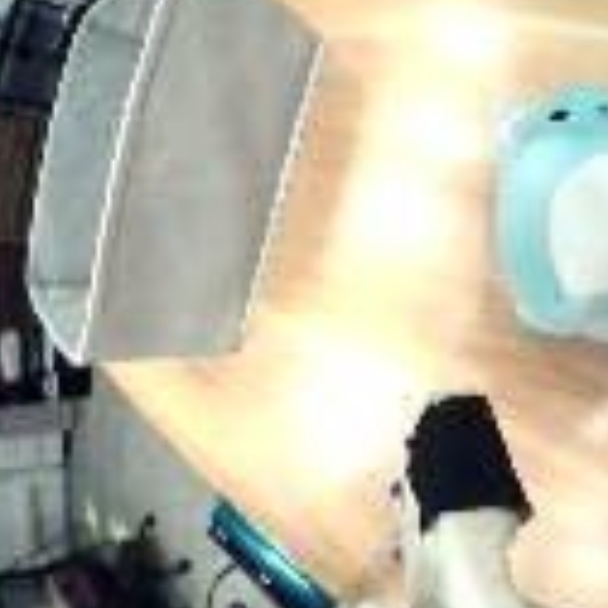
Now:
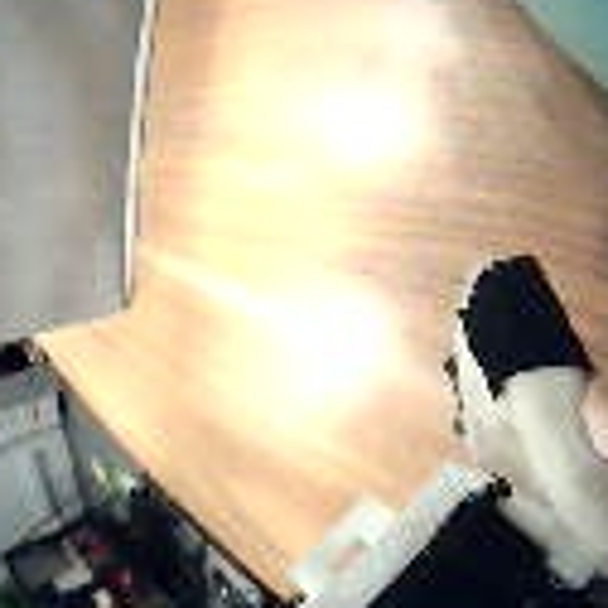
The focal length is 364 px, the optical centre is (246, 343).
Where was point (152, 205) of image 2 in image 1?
[270, 283]
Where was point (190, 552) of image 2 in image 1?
out of view
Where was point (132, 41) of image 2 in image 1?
[281, 159]
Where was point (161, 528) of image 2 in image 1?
[150, 580]
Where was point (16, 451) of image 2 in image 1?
[13, 481]
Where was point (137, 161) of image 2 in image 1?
[268, 249]
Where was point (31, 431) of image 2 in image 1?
[31, 465]
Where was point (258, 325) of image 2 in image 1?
[351, 371]
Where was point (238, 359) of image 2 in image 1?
[331, 394]
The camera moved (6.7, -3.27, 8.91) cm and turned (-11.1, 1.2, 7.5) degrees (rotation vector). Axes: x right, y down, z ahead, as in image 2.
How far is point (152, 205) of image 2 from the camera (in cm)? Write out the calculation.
Same point in image 1: (270, 283)
Lens distortion: too large to triangulate
Depth ≈ 21.7 cm
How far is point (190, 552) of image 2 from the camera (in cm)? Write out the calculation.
Same point in image 1: out of view, so can't triangulate
Depth ≈ 206.9 cm
